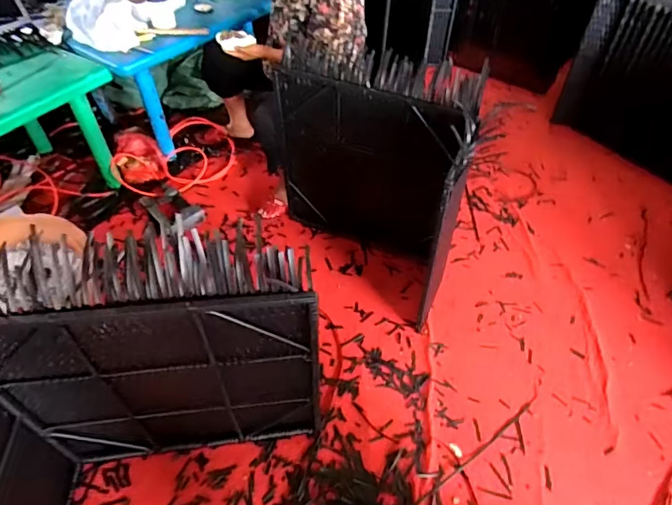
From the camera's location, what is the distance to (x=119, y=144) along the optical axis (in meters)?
1.942

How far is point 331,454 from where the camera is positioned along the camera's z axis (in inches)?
48.39

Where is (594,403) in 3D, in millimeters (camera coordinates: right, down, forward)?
(743, 433, 1304)

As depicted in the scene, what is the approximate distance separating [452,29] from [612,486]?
7.384 ft

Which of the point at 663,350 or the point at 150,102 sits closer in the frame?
the point at 663,350

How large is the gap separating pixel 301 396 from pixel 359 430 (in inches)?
10.50

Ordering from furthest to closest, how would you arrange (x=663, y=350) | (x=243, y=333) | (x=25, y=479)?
(x=663, y=350) → (x=25, y=479) → (x=243, y=333)

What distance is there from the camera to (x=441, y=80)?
4.002ft

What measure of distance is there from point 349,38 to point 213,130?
0.826 metres

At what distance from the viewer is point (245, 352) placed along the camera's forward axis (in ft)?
3.075

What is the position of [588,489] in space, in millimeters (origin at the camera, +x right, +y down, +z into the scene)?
(645, 606, 1160)

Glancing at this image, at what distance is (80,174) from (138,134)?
0.290 m

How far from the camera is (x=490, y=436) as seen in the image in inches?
48.95

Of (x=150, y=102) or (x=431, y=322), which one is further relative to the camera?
(x=150, y=102)

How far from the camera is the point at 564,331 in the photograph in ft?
4.756

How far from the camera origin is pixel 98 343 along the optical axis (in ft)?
2.863

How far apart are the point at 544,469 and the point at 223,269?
989mm

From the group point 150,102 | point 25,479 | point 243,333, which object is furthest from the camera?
point 150,102

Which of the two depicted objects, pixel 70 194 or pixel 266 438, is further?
pixel 70 194

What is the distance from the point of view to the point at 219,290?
31.67 inches

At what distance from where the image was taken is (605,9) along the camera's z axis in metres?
1.871

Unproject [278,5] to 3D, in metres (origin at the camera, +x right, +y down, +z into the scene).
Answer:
(-0.193, -0.845, 1.617)

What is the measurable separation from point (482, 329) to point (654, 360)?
0.515 metres
